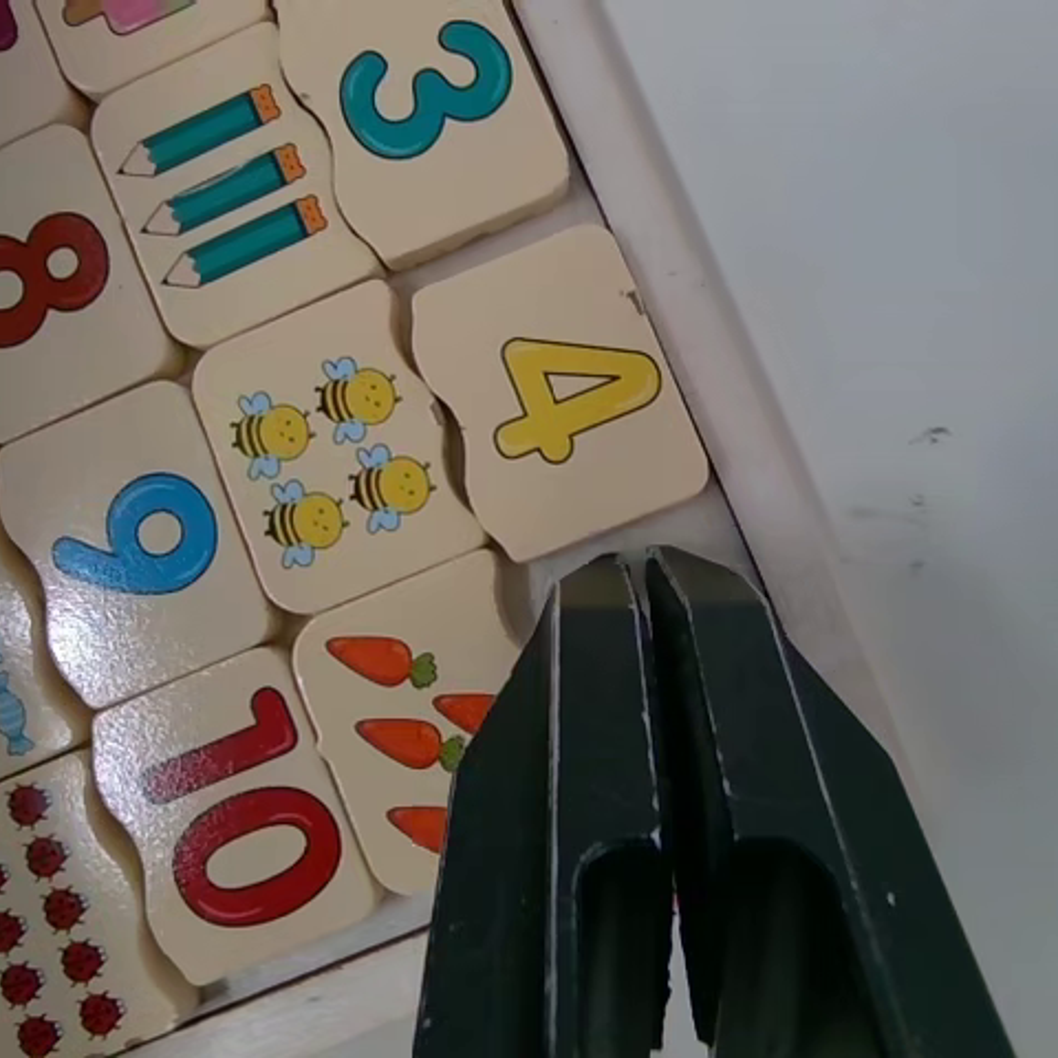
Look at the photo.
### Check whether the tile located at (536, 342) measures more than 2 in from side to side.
No

